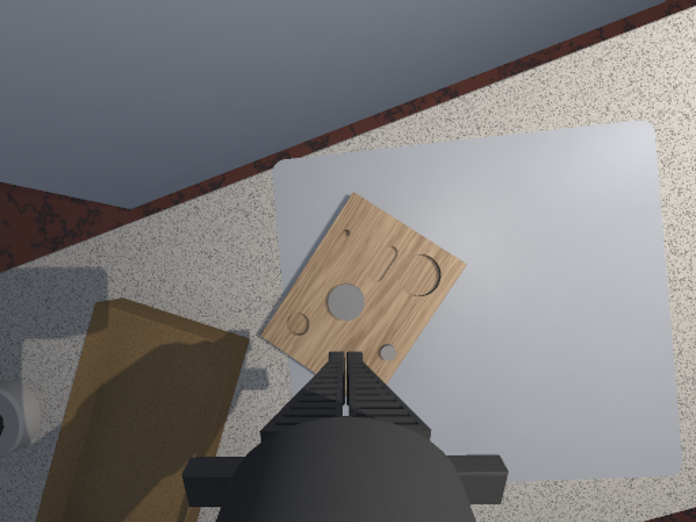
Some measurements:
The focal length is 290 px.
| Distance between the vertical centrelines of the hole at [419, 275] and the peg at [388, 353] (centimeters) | 9.0 cm |
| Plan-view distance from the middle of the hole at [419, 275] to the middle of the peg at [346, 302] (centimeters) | 8.5 cm |
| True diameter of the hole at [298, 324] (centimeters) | 2.6 cm |
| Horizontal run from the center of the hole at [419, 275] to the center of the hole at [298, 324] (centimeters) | 14.5 cm |
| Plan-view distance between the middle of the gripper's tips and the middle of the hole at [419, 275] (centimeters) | 7.4 cm |
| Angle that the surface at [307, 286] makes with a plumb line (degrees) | 90° |
